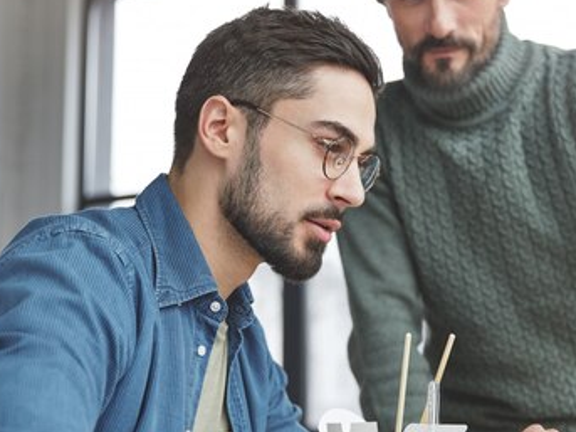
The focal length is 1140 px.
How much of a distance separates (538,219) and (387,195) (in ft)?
0.86

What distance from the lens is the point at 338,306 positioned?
374 centimetres

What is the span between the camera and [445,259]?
1867mm

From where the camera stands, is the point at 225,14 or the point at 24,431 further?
the point at 225,14

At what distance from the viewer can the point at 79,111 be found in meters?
4.52

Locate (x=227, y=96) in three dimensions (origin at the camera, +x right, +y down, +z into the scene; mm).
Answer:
(-75, -148, 1418)

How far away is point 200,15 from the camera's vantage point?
14.2 ft

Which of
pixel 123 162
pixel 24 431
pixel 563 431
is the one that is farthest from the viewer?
pixel 123 162

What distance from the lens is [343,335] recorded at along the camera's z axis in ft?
12.3

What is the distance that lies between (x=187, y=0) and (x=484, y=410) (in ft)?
9.48

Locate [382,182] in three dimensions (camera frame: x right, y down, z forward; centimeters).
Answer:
(16, -6, 194)

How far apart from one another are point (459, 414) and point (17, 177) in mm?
3149

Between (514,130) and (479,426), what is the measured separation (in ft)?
1.61

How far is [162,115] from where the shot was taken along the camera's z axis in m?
4.36

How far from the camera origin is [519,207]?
1840 millimetres

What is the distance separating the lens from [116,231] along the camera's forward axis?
1.23m

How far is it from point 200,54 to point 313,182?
0.25 metres

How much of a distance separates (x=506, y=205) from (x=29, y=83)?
3.18 metres

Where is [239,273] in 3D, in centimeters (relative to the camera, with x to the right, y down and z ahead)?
(-6, 7, 138)

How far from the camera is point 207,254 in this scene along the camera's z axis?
4.46 feet

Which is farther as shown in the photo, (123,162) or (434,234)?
(123,162)

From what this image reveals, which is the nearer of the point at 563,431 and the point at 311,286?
the point at 563,431

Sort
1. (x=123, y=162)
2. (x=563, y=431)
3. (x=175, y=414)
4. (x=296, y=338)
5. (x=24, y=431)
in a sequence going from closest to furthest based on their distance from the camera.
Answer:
(x=24, y=431)
(x=175, y=414)
(x=563, y=431)
(x=296, y=338)
(x=123, y=162)
